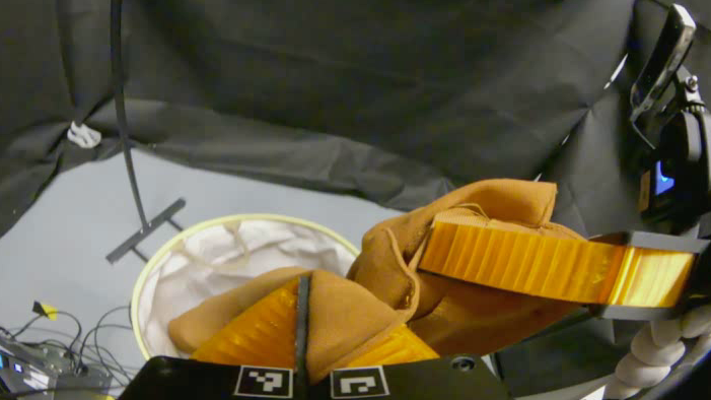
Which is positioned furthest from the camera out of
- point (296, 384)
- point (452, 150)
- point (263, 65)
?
point (452, 150)

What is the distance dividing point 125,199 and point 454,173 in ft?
3.55

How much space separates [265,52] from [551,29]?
76.4cm

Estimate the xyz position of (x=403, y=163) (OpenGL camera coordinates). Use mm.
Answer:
(156, 130, -1060)

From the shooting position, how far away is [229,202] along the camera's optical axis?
3.337ft

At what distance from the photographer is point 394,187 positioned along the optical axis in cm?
110.6

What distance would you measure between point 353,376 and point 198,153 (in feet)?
3.61

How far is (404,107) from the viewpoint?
0.87 meters

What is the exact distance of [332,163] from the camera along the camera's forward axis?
1.05 metres

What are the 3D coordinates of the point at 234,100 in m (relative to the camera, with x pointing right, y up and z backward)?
(-0.351, 0.321, -0.864)

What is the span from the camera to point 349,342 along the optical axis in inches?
3.83

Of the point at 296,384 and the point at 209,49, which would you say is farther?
the point at 209,49

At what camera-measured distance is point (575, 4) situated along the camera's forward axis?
567 mm

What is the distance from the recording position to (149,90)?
2.592ft

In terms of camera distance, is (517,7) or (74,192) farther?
(74,192)

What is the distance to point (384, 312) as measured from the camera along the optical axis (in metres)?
0.11

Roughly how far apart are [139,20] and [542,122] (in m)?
1.19
